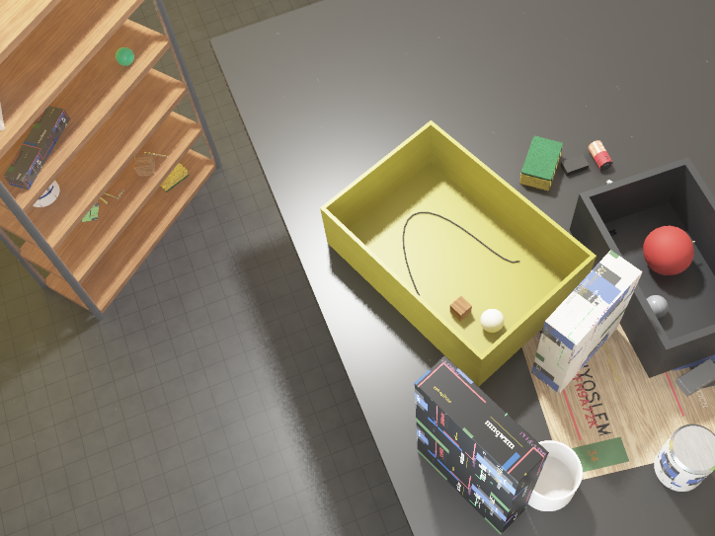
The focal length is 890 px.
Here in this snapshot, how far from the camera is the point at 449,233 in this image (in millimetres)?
1600

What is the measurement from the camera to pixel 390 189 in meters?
1.631

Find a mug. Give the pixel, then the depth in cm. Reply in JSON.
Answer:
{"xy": [556, 478], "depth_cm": 138.2}

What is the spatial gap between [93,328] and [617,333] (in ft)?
4.874

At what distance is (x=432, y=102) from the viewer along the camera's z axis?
1745 mm

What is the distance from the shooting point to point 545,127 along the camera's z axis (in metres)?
1.697

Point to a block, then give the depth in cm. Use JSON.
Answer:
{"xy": [574, 165], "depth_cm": 163.7}

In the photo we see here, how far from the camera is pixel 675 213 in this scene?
158.6 centimetres

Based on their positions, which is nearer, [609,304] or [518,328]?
[609,304]

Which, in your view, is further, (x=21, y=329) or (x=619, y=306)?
(x=21, y=329)

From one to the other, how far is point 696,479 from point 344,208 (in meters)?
0.709

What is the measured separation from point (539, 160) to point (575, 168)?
0.235 ft

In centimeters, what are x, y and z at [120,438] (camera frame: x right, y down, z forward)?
(-60.2, 43.5, 227.3)

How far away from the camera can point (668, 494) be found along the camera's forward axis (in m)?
1.363

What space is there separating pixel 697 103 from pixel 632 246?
0.351m

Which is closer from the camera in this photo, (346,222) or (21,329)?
(346,222)

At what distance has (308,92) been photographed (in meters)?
1.779

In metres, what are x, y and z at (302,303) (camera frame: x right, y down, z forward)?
(-0.148, 0.096, 2.415)

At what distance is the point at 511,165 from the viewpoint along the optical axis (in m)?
1.663

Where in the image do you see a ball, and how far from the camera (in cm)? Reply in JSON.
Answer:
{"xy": [492, 320], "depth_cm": 147.3}

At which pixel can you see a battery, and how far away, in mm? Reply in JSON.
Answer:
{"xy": [600, 155], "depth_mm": 1629}
